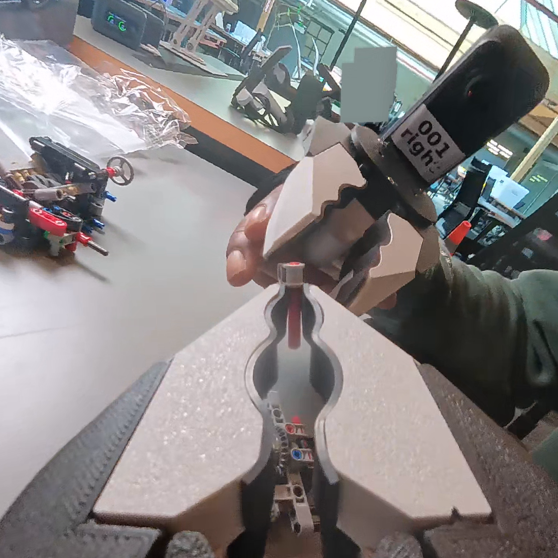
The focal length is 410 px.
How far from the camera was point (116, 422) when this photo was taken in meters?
0.08

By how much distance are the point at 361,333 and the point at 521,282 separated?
0.37 meters

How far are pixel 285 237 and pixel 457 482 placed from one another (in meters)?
0.11

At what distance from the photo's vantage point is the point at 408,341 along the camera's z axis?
0.37m

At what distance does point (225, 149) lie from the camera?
670 mm

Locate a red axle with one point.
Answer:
(293, 316)

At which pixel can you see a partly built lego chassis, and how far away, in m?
(20, 197), 0.273 m

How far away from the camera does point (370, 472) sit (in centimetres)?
6.7

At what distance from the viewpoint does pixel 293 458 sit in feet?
0.66

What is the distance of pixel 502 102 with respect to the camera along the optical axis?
221mm

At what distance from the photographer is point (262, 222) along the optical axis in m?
0.20

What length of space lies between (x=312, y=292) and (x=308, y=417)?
0.566 feet

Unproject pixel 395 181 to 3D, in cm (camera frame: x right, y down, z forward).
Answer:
(6.7, -5.3, 23.7)

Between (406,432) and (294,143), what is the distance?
0.79 meters

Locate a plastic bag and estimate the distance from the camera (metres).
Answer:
(20, 87), 0.432 metres

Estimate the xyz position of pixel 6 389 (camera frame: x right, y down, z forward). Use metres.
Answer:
(-0.127, 0.053, 0.194)

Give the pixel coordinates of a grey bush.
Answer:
(291, 272)

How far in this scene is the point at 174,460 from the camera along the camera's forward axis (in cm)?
7.0

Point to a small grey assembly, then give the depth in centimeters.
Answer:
(291, 466), 20.0 centimeters
